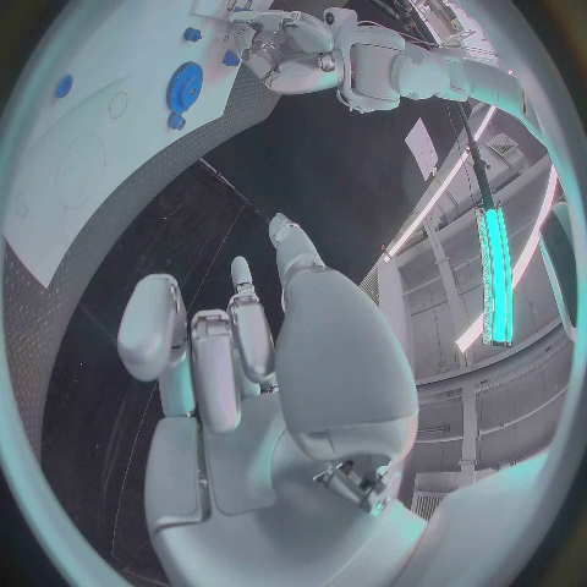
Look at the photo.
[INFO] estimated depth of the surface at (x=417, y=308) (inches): 93.6
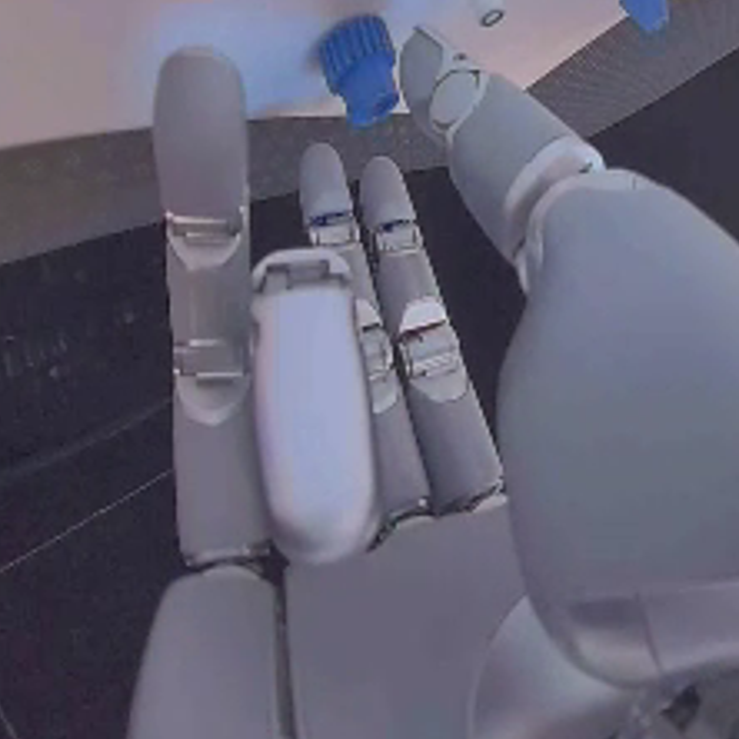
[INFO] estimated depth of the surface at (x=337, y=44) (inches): 4.4
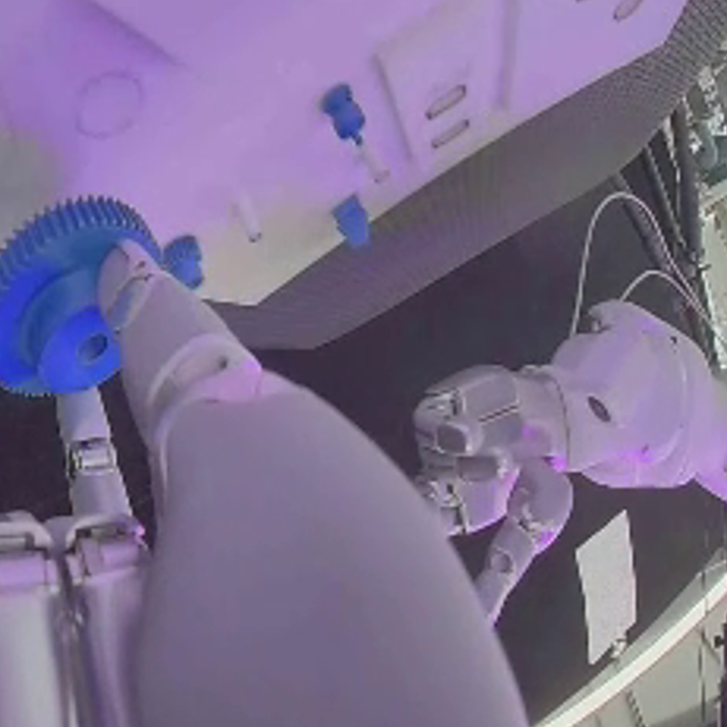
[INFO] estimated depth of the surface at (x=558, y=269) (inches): 32.7
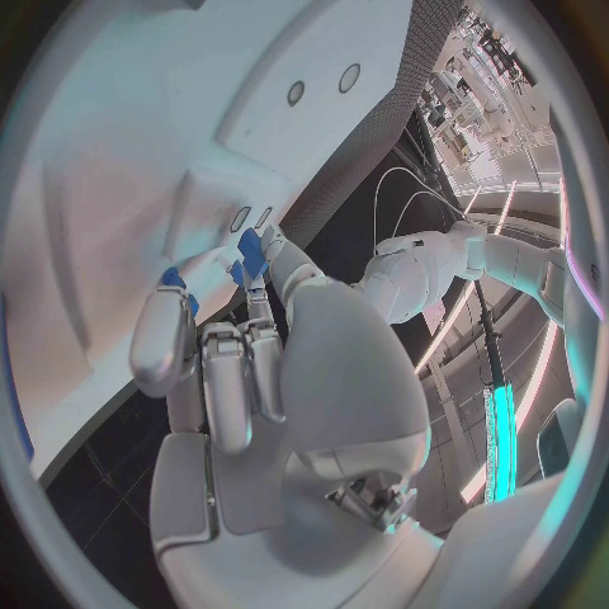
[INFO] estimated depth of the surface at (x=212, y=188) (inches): 3.3
